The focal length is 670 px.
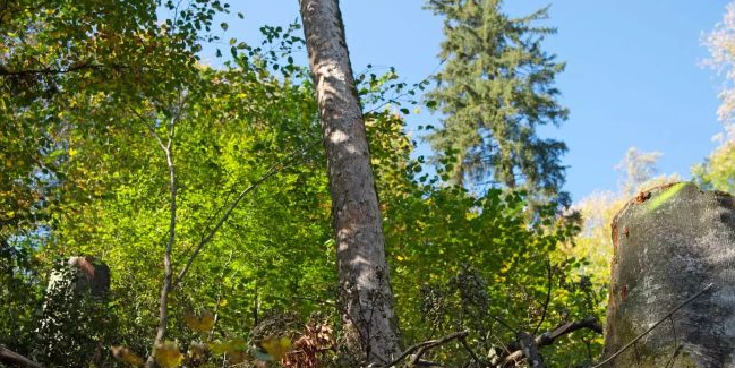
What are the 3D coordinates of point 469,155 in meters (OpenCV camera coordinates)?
(3.76, -1.04, 24.73)

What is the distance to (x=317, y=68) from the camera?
20.0 feet

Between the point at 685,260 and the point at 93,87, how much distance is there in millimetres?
6657

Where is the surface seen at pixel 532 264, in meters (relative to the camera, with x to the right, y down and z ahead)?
(3.04, 1.48, 12.30)

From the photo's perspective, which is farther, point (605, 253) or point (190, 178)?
point (605, 253)

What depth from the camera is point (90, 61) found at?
768cm

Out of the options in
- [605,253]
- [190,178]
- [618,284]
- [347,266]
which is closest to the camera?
[618,284]

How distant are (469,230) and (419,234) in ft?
2.95

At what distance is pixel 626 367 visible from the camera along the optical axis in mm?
2849

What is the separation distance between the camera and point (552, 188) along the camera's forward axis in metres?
24.2

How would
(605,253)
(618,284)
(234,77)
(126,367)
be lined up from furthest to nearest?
(605,253) > (234,77) > (126,367) > (618,284)

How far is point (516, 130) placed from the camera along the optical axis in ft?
81.4

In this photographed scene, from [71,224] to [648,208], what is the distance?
9.18 m

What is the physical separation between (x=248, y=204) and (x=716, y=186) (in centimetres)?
2457

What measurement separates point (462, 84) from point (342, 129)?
2026 centimetres

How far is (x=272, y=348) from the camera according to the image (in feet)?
5.31

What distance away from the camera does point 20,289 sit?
6.82 metres

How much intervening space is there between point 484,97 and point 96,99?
1749 centimetres

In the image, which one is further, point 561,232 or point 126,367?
point 561,232

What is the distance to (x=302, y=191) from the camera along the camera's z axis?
532 inches

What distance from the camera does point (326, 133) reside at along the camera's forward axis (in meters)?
5.81

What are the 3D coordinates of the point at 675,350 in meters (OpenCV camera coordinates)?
(1.27, 0.68, 2.74)

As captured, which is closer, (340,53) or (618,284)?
(618,284)
